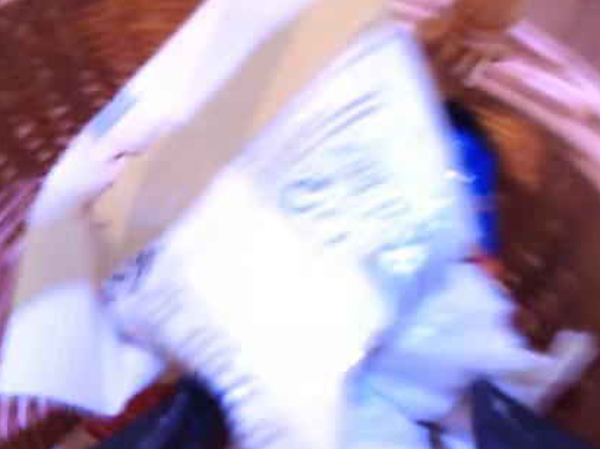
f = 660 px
the large white-and-yellow bag at <287, 240> depth (from camera): 13.0cm
measured depth of the surface at <268, 341>: 12.8cm
the surface at <577, 135> vs the surface at <234, 127> closest: The surface at <234, 127>
distance camera to the surface at <92, 236>: 15.0cm
estimated depth of the surface at <485, 304>: 14.4cm
the surface at <198, 152> depth estimate: 14.2cm
the surface at <267, 366> camera depth: 12.7cm
